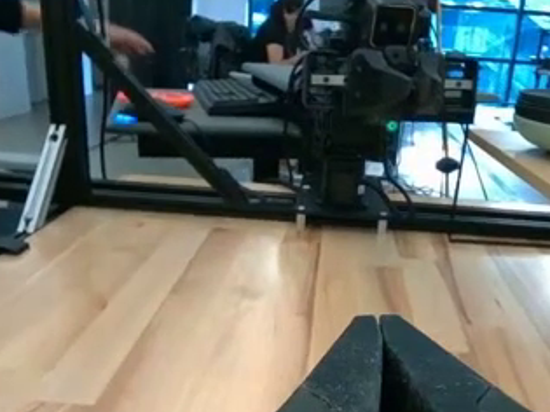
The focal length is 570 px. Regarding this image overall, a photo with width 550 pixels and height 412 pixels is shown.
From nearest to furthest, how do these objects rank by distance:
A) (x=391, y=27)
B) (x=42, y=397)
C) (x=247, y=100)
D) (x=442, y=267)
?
(x=42, y=397) → (x=391, y=27) → (x=442, y=267) → (x=247, y=100)

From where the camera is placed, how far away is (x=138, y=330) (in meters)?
0.48

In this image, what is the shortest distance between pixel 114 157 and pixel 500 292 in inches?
27.14

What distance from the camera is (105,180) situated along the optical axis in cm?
83.9

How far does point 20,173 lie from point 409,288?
58.4 centimetres

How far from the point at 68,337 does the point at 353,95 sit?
0.34 m

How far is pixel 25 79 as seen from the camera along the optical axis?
4.82 metres

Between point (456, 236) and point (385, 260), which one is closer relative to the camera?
point (385, 260)

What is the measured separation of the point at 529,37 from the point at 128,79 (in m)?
5.01

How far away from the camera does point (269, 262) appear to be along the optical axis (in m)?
0.62

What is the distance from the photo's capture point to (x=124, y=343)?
0.46 m

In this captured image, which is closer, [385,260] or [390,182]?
[385,260]

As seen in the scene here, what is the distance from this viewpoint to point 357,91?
21.91 inches

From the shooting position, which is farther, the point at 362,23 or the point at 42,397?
the point at 362,23

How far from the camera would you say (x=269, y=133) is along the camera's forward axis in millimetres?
1071

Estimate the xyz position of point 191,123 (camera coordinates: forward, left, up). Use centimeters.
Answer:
(107.3, 15.1, 15.1)

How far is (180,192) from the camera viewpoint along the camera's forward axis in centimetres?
82.1

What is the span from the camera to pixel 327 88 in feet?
1.86

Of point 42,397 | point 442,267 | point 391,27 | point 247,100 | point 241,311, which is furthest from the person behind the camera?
point 247,100

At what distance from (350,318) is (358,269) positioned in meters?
0.12

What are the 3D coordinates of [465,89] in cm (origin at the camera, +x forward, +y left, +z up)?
(58.6, -20.1, 12.2)

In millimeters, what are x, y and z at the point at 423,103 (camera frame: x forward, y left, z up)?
(545, -145, 99)

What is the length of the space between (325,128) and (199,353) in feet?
1.21
